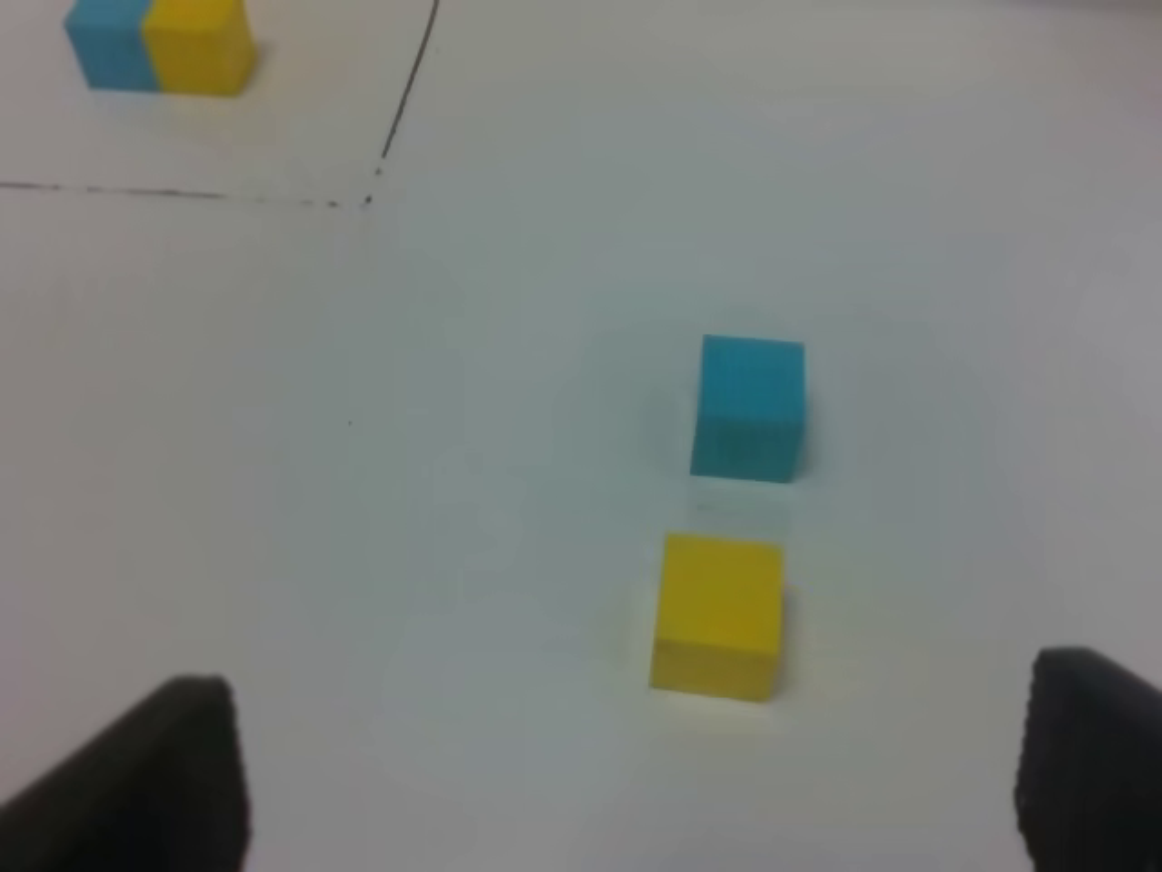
The true width of the blue cube is 39 millimeters.
